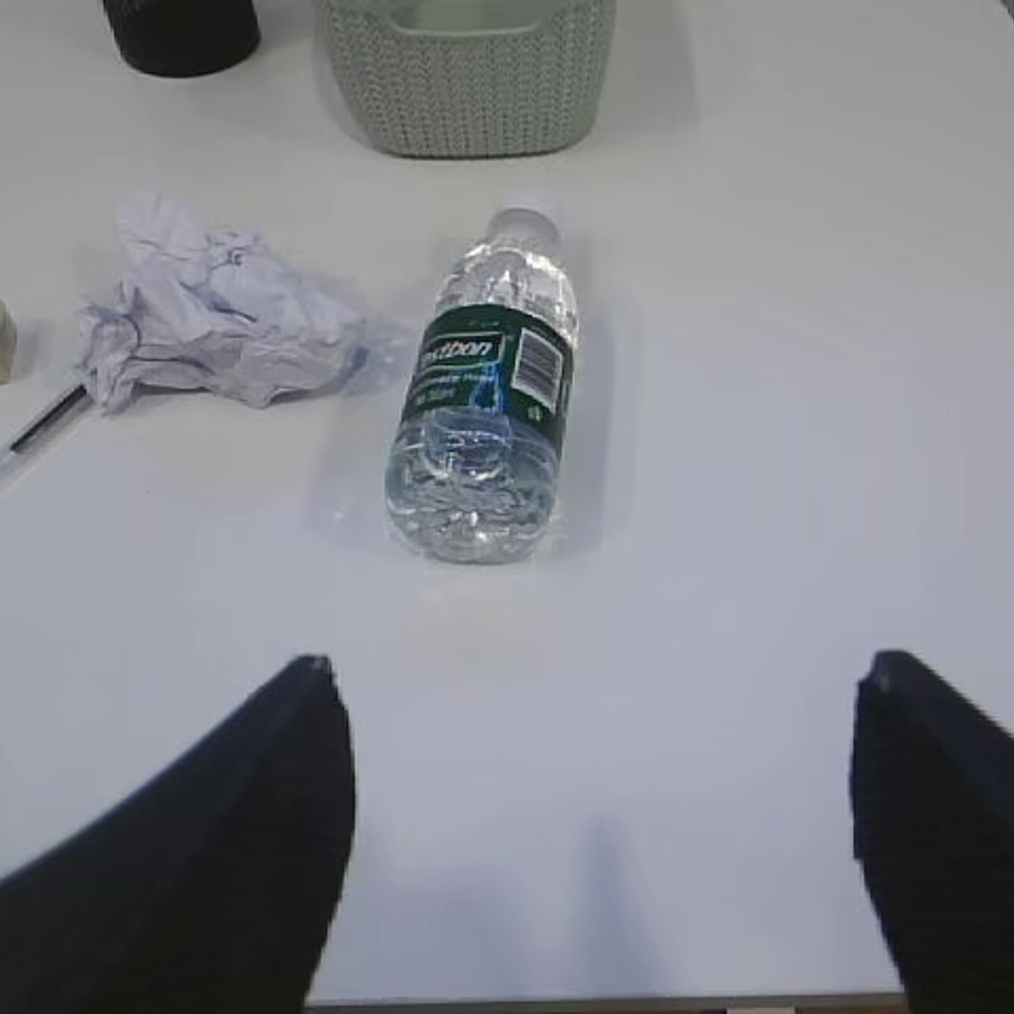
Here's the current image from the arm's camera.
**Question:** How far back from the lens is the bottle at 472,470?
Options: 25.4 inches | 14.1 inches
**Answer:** 14.1 inches

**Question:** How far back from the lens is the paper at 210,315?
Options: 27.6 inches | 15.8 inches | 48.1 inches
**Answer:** 15.8 inches

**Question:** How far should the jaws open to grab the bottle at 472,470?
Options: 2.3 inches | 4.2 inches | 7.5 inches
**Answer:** 2.3 inches

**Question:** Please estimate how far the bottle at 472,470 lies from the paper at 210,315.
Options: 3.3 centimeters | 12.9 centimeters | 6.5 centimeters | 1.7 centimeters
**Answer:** 12.9 centimeters

